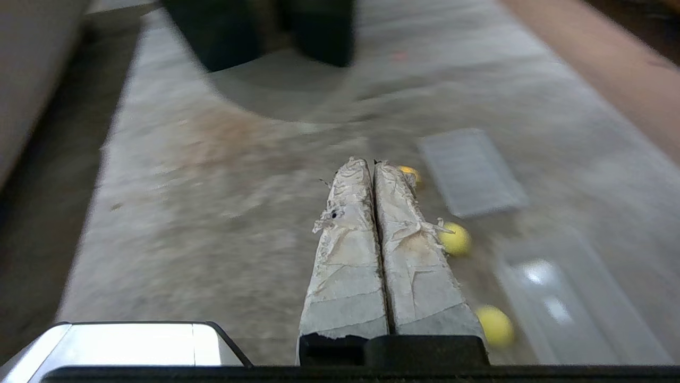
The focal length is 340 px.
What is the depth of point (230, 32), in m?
1.19
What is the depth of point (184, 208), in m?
0.92
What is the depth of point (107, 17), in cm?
164.8
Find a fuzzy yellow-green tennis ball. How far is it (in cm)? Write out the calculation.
Pixel: (457, 241)
Opposite edges: (455, 223), (455, 256)
Apparent size = 256 − 223 = 33 px
Real size ≈ 7.0 cm
Depth = focal length × real size ÷ apparent size = 340 × 7.0 ÷ 33 = 72.1 cm
